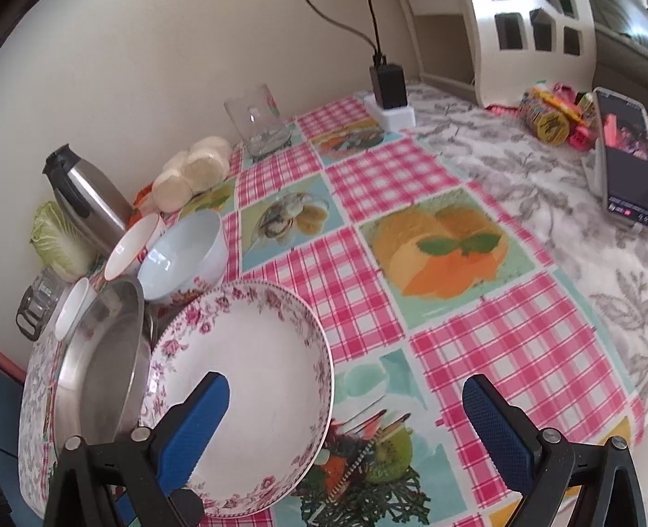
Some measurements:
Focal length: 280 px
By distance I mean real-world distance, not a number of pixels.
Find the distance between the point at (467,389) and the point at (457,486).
They're about 0.075 m apart.
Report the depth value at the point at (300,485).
Roughly 0.135 m.
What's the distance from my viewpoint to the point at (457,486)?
0.104 m, roughly.
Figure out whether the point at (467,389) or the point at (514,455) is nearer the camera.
The point at (514,455) is the nearer one.
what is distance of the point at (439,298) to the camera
I'd say 0.186 m.
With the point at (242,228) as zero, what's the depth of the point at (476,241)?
Looks like -0.126 m.
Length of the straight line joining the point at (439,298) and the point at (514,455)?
Somewhere around 0.140 m.
